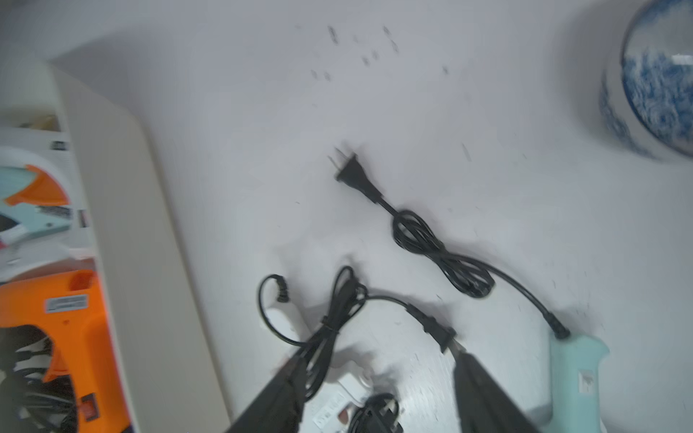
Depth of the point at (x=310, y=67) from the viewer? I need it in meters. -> 0.240 metres
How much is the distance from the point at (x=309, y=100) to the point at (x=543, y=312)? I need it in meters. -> 0.267 metres
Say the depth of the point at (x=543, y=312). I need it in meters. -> 0.195 metres
